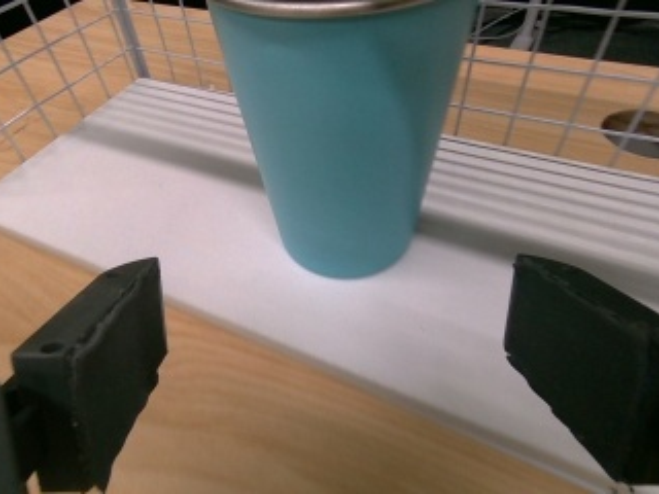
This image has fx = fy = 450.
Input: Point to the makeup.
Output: Not in frame.
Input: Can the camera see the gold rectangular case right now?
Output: Nope.
